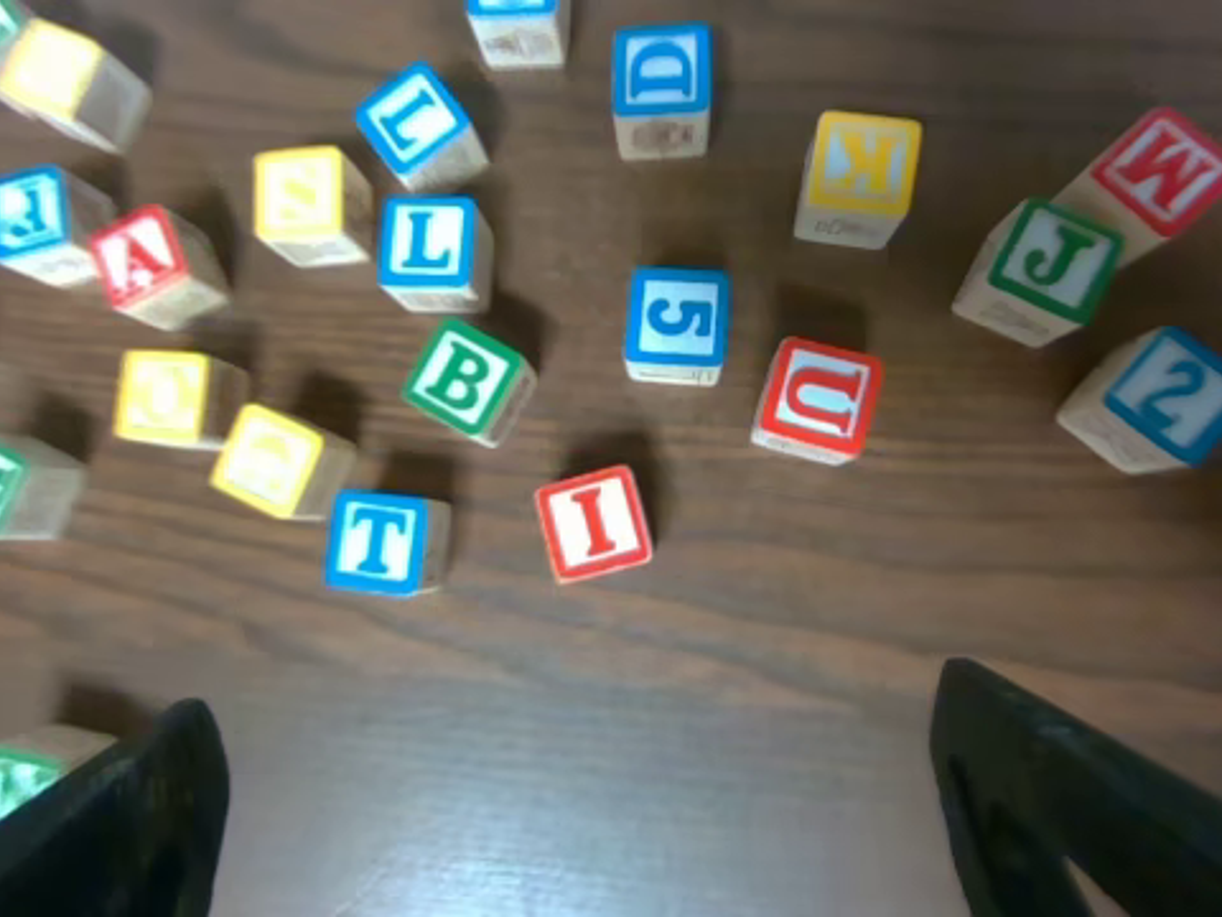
Relative to the red-faced wooden cube seen at column 161, row 271, is the camera's pointing error a leftward one? -> no
Sorting the red-faced wooden cube seen at column 161, row 271 and the green-faced cube seen at column 1050, row 255 by pixel x in descending order, which comes first, the green-faced cube seen at column 1050, row 255 or the red-faced wooden cube seen at column 161, row 271? -> the green-faced cube
